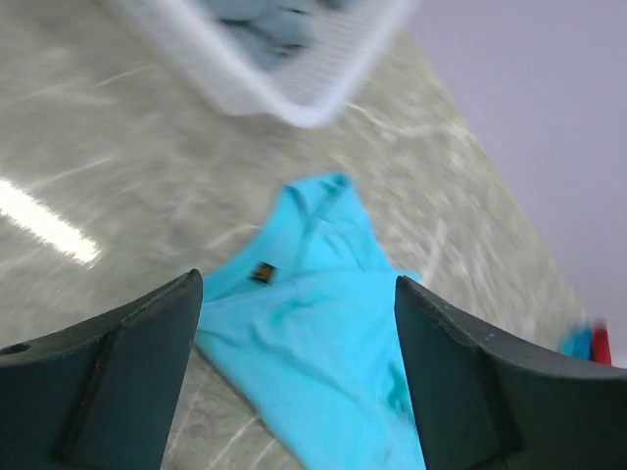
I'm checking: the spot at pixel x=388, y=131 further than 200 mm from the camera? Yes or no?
yes

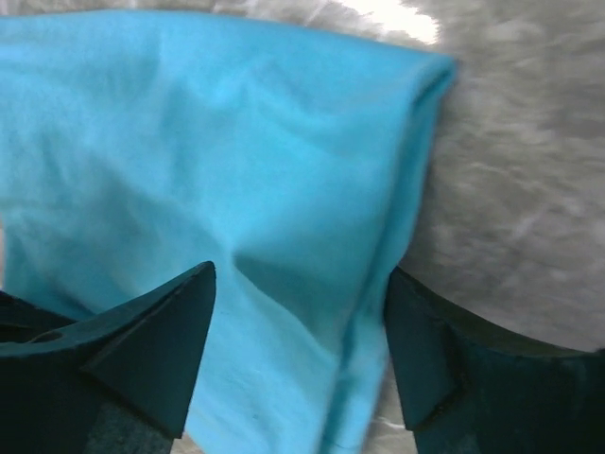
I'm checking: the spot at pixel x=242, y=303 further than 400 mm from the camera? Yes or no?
no

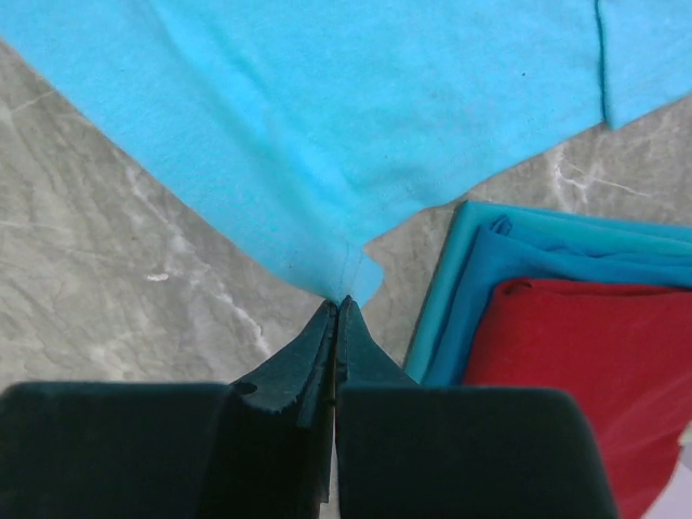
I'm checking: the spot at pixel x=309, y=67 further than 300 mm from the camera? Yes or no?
no

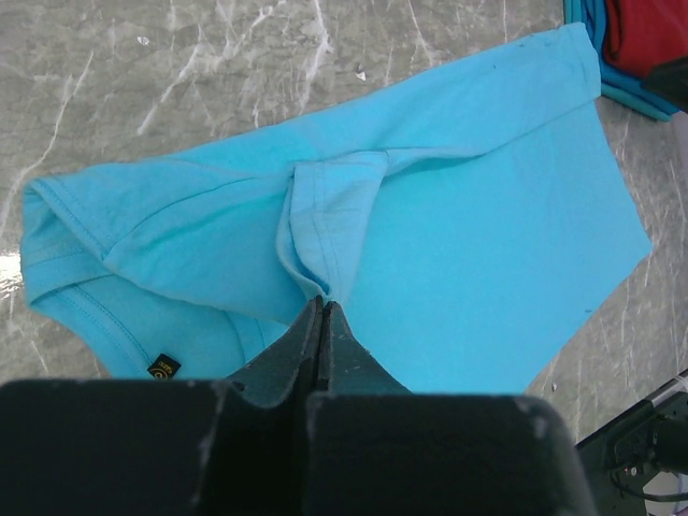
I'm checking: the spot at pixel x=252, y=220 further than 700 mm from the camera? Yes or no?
no

